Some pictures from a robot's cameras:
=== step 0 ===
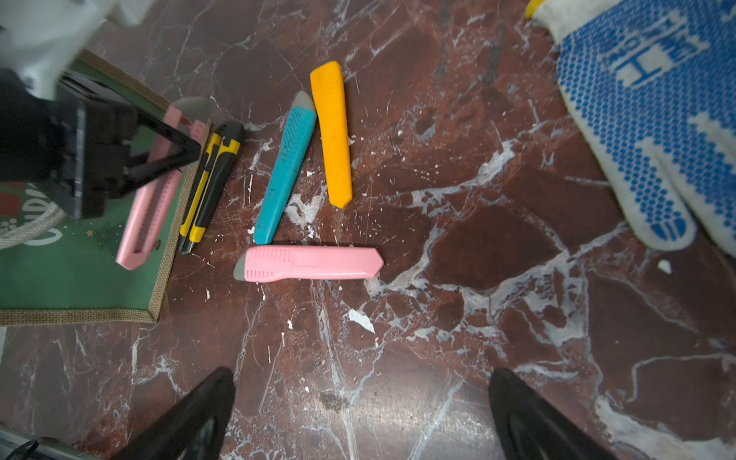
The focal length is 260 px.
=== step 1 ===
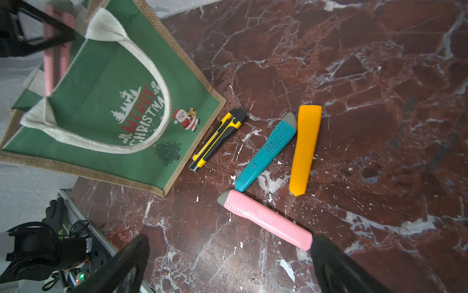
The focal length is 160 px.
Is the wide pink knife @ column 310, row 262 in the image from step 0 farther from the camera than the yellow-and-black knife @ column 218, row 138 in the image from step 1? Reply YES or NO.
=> NO
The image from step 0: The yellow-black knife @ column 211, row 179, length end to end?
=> 6.2 inches
